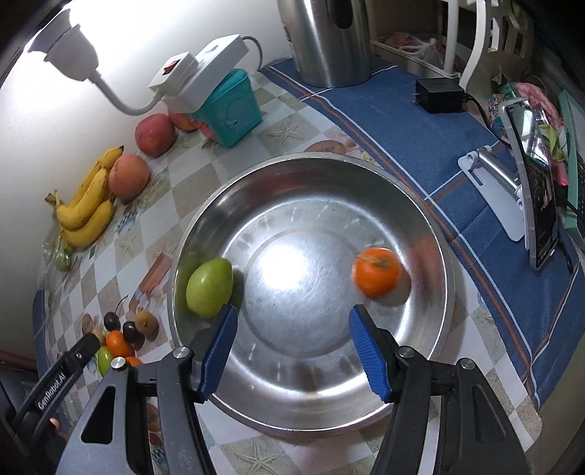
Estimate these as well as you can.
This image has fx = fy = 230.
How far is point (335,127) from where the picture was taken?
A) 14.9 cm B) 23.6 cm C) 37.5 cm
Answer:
B
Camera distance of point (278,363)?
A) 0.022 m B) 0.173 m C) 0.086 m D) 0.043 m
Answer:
B
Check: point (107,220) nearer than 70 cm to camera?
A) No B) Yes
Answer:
B
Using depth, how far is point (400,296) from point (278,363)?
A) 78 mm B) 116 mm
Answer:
B
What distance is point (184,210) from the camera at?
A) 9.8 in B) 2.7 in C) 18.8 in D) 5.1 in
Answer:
A
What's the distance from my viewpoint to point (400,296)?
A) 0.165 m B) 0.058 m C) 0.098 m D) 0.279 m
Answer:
A
